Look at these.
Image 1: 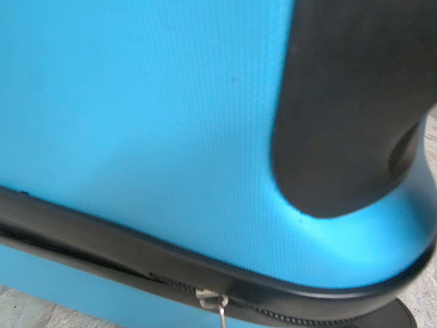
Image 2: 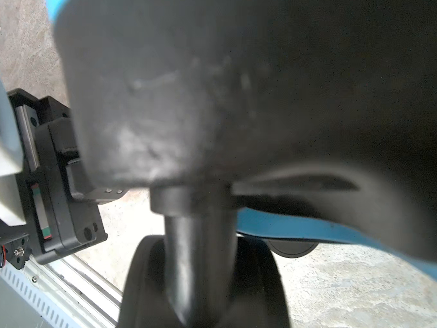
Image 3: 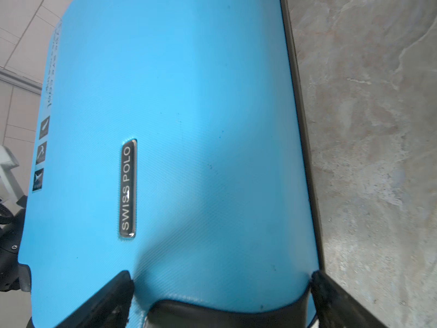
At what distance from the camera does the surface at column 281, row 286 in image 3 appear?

0.077 m.

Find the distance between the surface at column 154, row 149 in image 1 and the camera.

0.061 m.

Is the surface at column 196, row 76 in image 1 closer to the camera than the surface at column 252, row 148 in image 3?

Yep.

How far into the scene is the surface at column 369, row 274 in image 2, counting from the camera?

0.223 m.

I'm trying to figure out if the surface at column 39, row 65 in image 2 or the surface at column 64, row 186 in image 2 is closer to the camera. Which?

The surface at column 64, row 186 in image 2.

